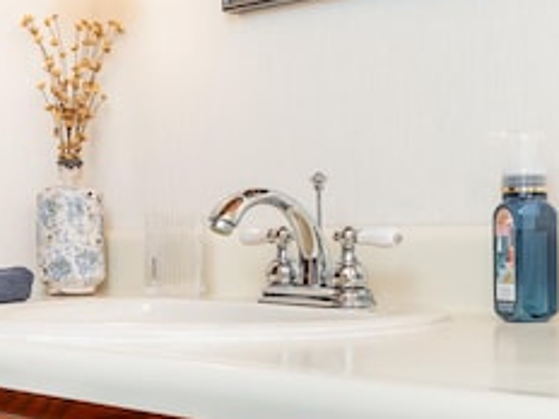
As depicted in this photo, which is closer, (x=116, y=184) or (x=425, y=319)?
(x=425, y=319)

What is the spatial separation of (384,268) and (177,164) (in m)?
0.44

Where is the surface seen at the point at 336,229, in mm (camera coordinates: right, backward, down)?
(72, -1424, 27)

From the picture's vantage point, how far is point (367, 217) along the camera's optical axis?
55.1 inches

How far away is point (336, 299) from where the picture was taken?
1258 millimetres

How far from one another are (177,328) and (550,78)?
51 cm

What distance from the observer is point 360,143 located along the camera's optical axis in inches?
55.6

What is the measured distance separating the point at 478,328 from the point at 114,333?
13.4 inches

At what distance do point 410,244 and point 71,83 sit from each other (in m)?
0.65

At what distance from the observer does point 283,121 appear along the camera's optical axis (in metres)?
1.51

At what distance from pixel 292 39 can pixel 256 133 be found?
0.14m

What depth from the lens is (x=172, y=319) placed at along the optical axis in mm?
1417

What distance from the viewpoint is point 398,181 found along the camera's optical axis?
1369mm

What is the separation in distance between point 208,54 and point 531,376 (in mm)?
1059

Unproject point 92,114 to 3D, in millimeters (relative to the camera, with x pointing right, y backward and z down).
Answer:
(-293, -1761, -149)

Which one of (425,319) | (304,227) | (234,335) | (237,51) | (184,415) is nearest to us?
(184,415)

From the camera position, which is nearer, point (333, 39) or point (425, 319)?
point (425, 319)

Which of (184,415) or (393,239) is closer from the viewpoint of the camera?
(184,415)

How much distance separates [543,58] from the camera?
48.3 inches

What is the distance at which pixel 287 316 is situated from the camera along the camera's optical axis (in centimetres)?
129

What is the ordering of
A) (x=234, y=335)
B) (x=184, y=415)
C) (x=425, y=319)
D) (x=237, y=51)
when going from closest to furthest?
(x=184, y=415), (x=234, y=335), (x=425, y=319), (x=237, y=51)

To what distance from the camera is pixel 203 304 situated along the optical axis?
139cm

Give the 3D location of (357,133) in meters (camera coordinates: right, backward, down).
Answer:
(0.10, -1.42, -0.09)
